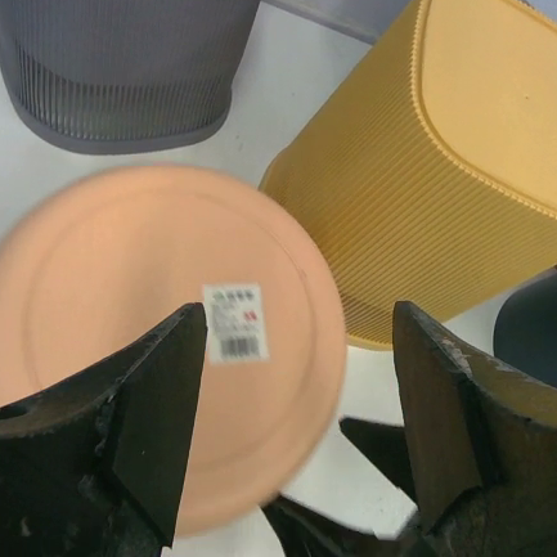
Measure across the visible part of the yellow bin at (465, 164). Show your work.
Physical size ≈ 21.9 cm
Edges: (381, 38), (523, 280)
Size in the image = √((523 - 381)² + (280 - 38)²) = 281 px
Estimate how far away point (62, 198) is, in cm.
25.8
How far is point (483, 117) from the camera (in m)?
0.334
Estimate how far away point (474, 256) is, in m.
0.379
